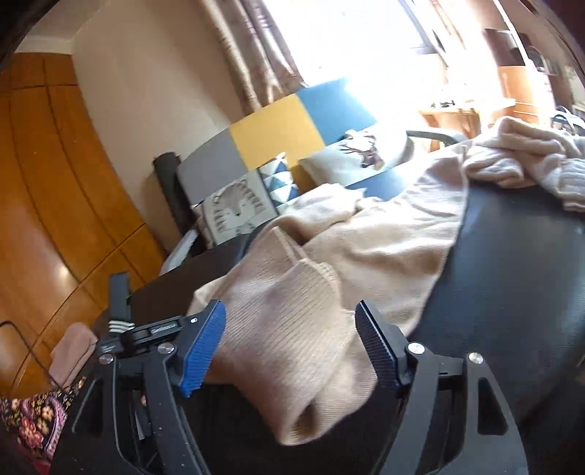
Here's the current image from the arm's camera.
(1) depth from camera for point (114, 310)
[1] 29.5 cm
[2] 19.1 cm
Solution: 2
(2) depth from camera for point (267, 84)
[1] 95.7 cm
[2] 53.3 cm
Solution: 1
(3) depth from camera for point (250, 137)
[1] 97.9 cm
[2] 61.6 cm
Solution: 1
